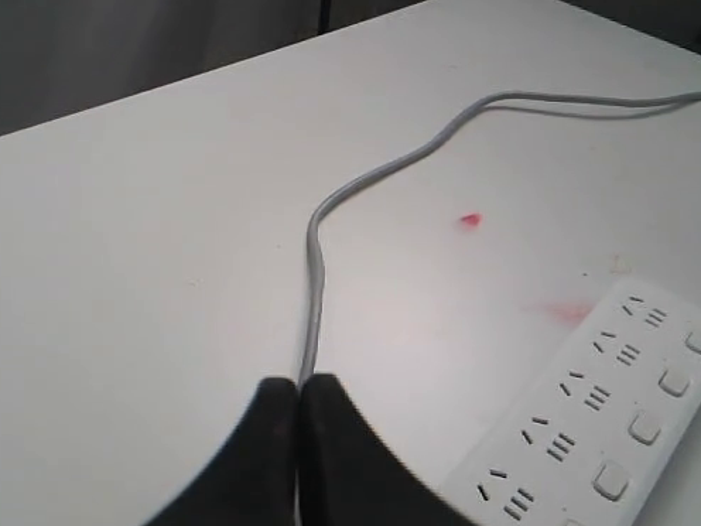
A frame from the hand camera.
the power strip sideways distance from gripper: 15.3 centimeters to the right
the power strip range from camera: 33.6 centimeters
